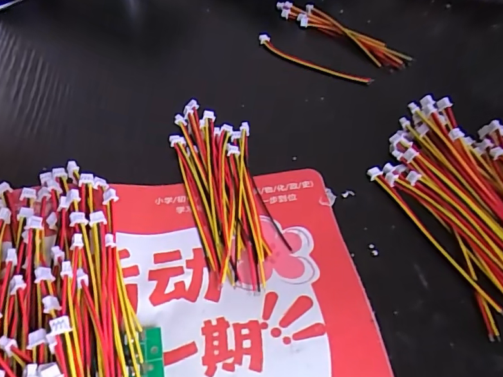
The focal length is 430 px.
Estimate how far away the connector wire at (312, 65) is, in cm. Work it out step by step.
Endpoints: (258, 37), (368, 84)
Real size ≈ 6.4 cm
Size in the image = √((368 - 258)² + (84 - 37)²) = 120 px
Depth = focal length × real size / size in the image = 430 × 6.4 / 120 = 22.9 cm
